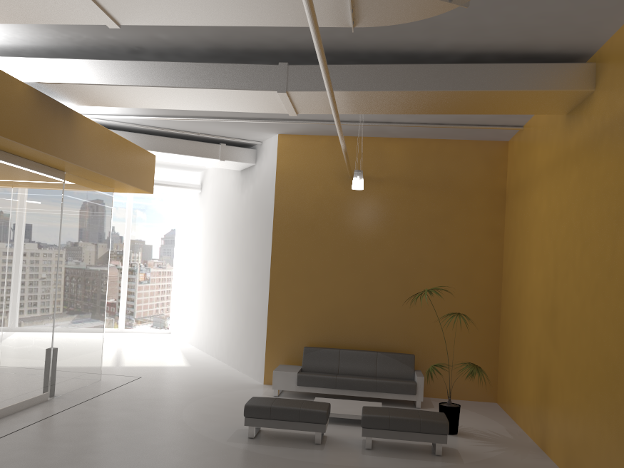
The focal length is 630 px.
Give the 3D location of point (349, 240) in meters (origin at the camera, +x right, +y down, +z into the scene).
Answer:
(0.67, 0.11, 11.21)

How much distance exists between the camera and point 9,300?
25.8 ft

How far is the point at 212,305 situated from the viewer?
574 inches

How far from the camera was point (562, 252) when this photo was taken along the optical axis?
750cm

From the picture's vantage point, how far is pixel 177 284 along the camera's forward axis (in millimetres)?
18186

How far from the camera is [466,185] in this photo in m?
11.1

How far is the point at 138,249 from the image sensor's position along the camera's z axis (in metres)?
18.3

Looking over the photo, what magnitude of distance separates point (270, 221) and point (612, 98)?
21.4ft

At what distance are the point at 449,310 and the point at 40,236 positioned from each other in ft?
21.9

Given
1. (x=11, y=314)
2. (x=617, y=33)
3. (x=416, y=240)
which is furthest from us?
(x=416, y=240)

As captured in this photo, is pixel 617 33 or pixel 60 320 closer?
pixel 617 33

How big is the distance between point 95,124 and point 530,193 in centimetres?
631

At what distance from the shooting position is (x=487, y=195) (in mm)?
11032

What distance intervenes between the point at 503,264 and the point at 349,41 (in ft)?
18.6

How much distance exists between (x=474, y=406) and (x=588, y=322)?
438cm

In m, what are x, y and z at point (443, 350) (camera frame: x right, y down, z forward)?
(2.26, 2.01, 10.92)

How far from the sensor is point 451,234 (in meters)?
11.0

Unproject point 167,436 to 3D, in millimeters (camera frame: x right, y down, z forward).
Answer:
(-1701, 2395, 7378)

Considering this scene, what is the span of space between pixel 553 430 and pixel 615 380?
2.03m

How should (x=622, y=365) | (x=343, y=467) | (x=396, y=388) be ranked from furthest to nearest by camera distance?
(x=396, y=388) > (x=343, y=467) > (x=622, y=365)

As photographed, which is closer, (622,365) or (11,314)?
(622,365)

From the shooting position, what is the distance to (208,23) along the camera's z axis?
5.45 metres

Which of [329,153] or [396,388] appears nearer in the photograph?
[396,388]
